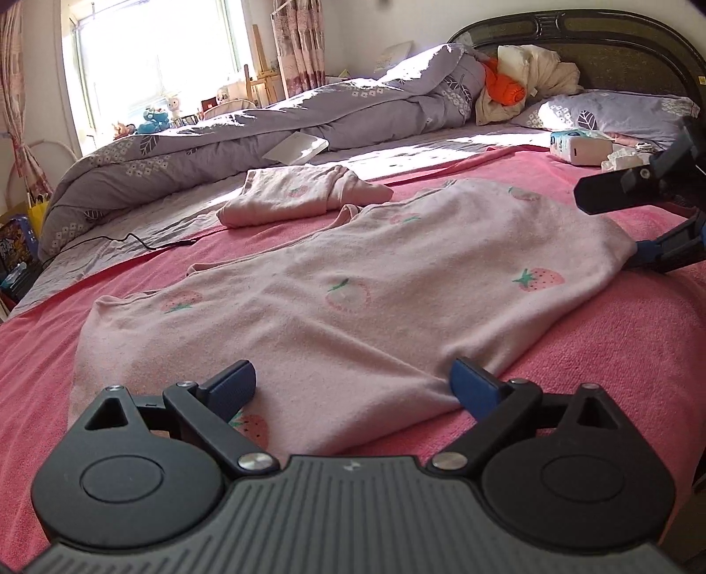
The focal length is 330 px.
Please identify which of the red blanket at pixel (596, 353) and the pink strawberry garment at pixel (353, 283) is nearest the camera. The red blanket.
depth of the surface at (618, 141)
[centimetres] 65.2 cm.
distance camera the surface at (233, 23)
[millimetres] 2075 mm.
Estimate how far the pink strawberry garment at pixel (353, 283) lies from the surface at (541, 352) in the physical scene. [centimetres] 12.1 cm.
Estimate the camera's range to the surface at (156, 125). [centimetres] 228.4 cm.
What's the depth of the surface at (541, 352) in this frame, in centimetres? 13.8 cm.
